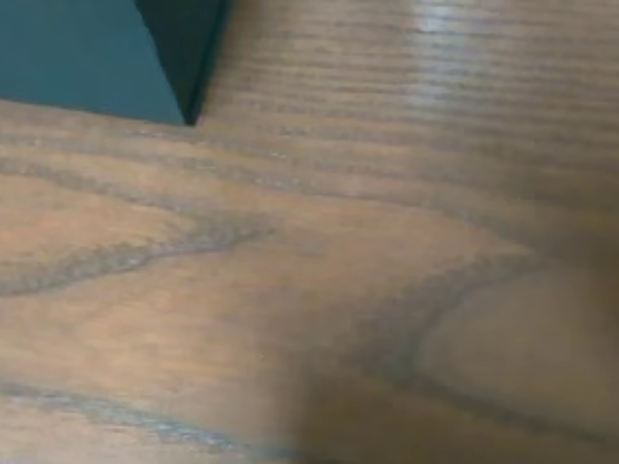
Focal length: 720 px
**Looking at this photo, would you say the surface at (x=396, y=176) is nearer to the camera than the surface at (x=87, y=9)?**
No

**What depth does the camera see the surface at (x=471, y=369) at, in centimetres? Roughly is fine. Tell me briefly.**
20 centimetres or so.

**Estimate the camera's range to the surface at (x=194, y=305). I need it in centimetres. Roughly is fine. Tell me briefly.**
It's about 21 centimetres away.

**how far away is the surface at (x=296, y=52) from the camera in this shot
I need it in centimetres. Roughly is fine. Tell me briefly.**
Approximately 24 centimetres.

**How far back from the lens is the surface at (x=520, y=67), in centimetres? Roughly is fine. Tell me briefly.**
23 centimetres, roughly.

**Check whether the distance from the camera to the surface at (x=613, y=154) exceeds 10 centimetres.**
Yes

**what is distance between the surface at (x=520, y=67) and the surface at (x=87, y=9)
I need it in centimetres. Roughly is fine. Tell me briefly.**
They're about 13 centimetres apart.

